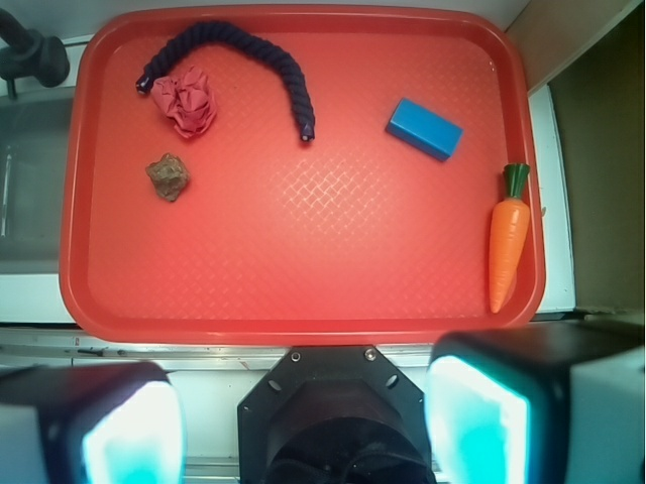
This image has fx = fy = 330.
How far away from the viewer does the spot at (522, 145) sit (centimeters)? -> 27
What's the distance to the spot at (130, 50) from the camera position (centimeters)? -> 29
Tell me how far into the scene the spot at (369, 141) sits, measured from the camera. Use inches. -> 11
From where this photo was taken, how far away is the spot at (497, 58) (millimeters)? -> 287
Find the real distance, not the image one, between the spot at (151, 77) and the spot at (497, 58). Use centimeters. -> 31
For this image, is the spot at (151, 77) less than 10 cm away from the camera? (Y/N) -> N
